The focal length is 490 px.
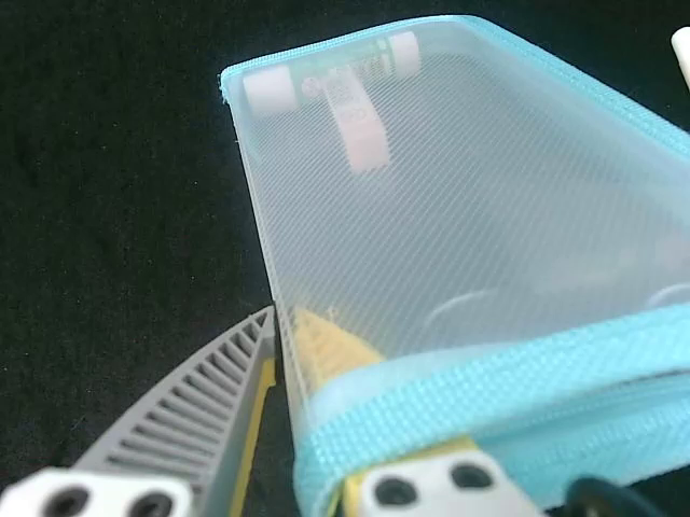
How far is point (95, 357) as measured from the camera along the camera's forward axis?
23.5 cm

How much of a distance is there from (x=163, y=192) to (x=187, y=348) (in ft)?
0.250

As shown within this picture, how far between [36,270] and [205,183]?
0.093m

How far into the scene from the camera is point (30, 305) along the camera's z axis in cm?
23.7

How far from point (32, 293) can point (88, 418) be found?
2.61 inches

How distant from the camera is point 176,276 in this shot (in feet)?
0.765

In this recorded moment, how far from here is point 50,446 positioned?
244mm

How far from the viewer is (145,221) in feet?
0.768

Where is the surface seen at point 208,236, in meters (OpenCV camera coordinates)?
(-0.060, -0.007, 0.234)

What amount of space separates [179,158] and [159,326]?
8.0 cm

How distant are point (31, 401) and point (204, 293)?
9.8cm

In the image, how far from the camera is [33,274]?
23.8cm

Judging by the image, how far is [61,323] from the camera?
0.773ft

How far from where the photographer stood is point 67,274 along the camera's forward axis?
0.237 metres

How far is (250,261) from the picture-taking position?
0.777 feet

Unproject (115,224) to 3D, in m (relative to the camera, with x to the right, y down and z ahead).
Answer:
(-0.104, -0.013, 0.235)

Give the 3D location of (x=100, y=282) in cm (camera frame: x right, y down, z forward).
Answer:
(-11.2, 1.5, 23.6)

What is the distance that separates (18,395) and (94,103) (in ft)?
0.479
